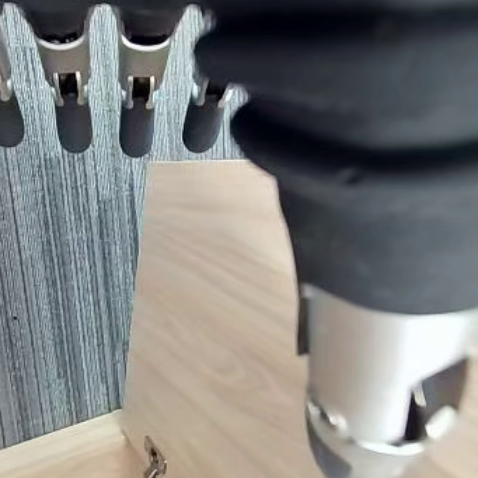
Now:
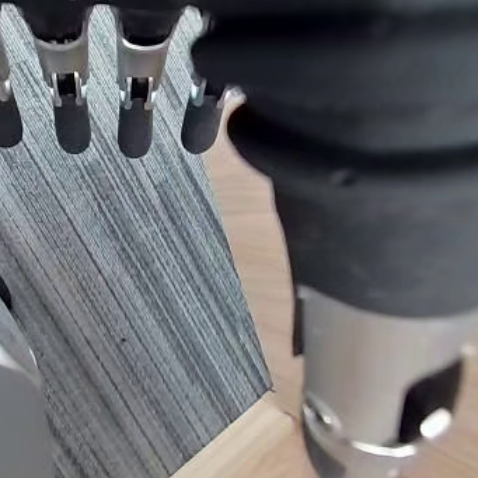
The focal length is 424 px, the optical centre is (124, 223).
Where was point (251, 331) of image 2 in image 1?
[126, 354]
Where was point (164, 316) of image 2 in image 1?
[59, 312]
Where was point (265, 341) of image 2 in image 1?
[131, 367]
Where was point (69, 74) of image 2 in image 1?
on the gripper
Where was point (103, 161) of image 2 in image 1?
[62, 161]
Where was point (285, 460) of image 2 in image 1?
[105, 470]
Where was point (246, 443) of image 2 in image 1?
[79, 444]
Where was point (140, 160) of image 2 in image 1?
[95, 174]
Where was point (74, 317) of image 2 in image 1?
out of view
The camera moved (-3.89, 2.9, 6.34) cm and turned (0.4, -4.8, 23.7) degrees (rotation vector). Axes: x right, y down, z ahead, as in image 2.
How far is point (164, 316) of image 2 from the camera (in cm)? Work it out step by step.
Match in image 1: (59, 312)
Lens distortion: small
Without the rotation = (59, 312) rotated by (-0.4, 4.8, -23.7) degrees = (135, 326)
Parallax in x = 135 − 164 = -29 px
Pixels from centre = 135 − 124 = 11 px
Depth = (focal length × move right − pixels from centre × move ahead) ÷ parallax = (424 × (-3.89) − 11 × 6.34) ÷ (-29) = (-1649.36 − 69.74) ÷ (-29) = -1719.1 ÷ (-29) = 59.3 cm
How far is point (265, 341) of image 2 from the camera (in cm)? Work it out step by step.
Match in image 1: (131, 367)
Lens distortion: small
Without the rotation = (131, 367) rotated by (-0.4, 4.8, -23.7) degrees = (225, 349)
Parallax in x = 225 − 265 = -40 px
Pixels from centre = 225 − 124 = 101 px
Depth = (focal length × move right − pixels from centre × move ahead) ÷ parallax = (424 × (-3.89) − 101 × 6.34) ÷ (-40) = (-1649.36 − 640.34) ÷ (-40) = -2289.7 ÷ (-40) = 57.2 cm
